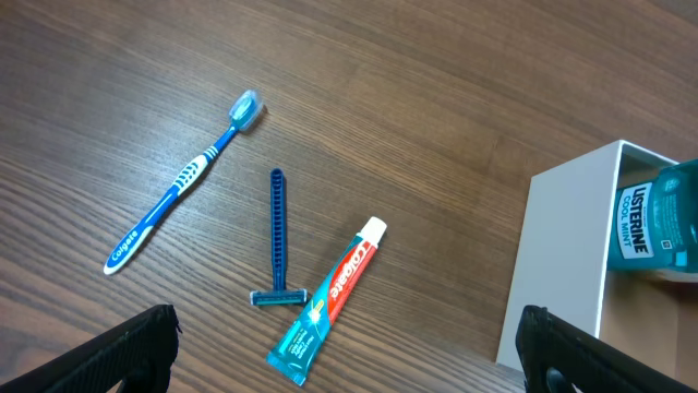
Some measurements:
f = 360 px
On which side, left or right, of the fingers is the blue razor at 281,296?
left

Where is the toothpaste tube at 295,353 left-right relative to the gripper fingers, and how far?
left 0.04 m

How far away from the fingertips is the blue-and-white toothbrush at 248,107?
0.25 m

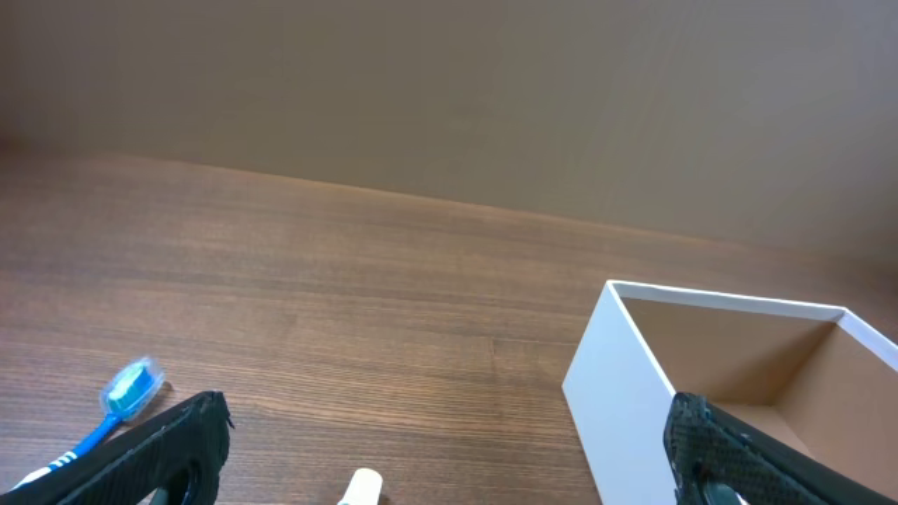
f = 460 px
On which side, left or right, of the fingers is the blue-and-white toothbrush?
left

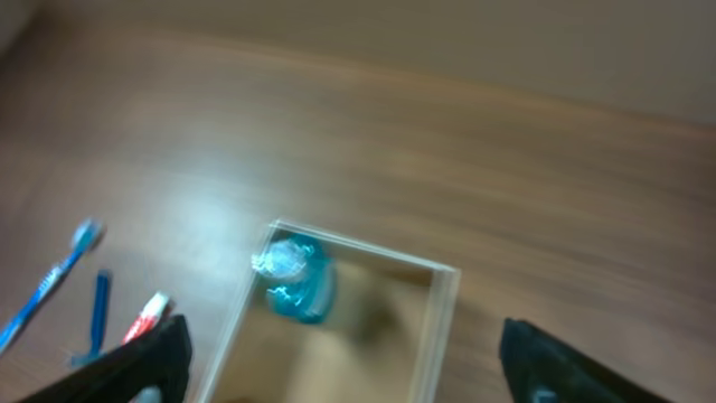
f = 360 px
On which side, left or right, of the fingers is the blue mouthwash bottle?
left

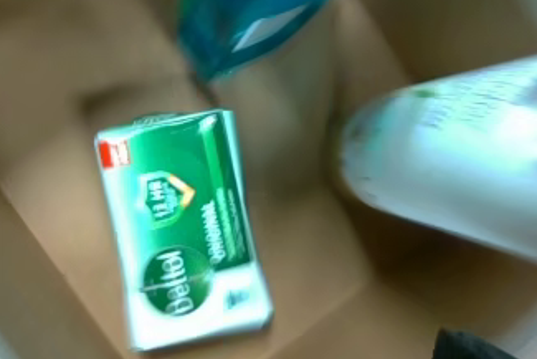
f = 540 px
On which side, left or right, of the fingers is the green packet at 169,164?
left

